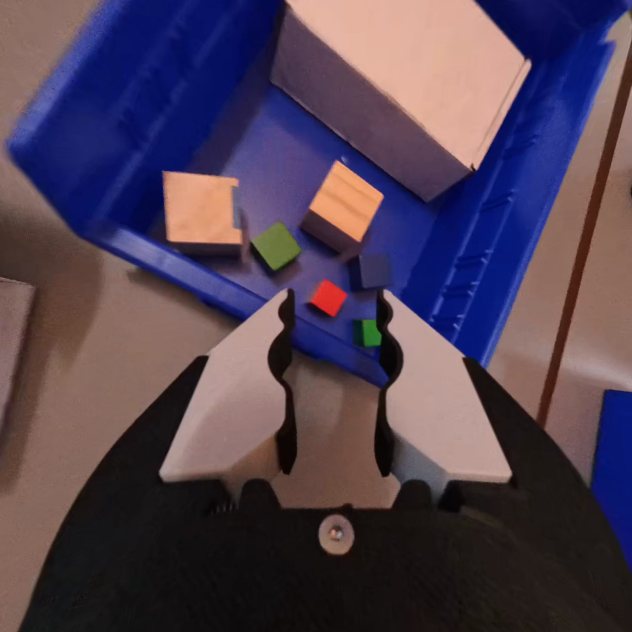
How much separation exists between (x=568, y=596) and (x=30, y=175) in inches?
7.18

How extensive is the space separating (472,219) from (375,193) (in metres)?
0.075

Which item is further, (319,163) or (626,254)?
(626,254)

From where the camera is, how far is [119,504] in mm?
59

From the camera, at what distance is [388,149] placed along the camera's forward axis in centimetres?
22.9

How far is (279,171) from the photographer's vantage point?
0.760 ft

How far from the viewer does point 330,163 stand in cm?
24.1

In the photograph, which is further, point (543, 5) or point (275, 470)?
point (543, 5)

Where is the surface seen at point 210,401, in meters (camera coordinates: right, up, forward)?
(-0.026, -0.021, 0.079)

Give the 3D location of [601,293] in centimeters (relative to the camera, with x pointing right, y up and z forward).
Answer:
(32.2, 2.6, 32.6)

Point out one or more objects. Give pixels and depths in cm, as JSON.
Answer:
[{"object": "larger green cube", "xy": [275, 246], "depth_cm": 20.5}, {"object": "closed white box", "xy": [398, 72], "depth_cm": 19.6}, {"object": "dark blue cube", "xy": [374, 271], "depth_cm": 22.3}, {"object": "bin", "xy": [127, 83], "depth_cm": 13.7}, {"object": "red cube", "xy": [328, 297], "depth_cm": 21.9}, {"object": "small green cube", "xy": [367, 332], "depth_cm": 22.6}]

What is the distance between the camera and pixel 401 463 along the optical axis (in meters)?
0.069

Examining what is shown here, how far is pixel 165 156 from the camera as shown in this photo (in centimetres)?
18.6

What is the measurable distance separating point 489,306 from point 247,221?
6.71 inches

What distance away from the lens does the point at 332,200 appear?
0.201 meters

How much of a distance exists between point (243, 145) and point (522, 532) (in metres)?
0.251

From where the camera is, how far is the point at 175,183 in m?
0.178

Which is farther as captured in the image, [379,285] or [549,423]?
[549,423]
